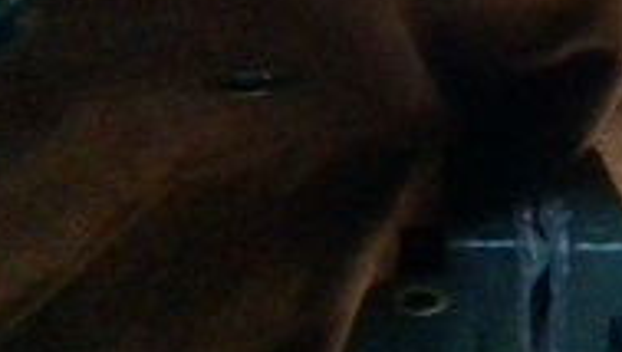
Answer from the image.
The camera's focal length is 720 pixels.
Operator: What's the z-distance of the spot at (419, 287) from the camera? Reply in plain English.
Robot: 0.08 m, roughly.
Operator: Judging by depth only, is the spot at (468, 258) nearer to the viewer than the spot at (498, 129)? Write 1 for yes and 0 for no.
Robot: 1
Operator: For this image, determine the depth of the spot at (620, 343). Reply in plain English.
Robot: I'd say 0.07 m.
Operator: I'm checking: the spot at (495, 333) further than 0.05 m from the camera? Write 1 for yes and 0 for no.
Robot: 1
